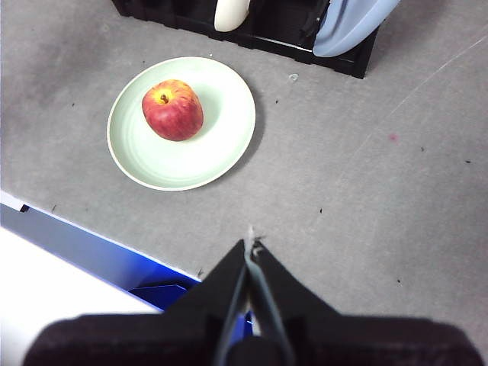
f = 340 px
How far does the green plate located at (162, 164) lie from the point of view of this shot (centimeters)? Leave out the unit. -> 45.7
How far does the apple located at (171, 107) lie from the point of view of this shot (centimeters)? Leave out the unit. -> 40.8
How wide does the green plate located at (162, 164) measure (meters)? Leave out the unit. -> 0.199
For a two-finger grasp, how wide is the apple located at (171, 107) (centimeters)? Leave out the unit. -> 6.7
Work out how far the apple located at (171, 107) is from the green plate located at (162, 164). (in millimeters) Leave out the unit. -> 85
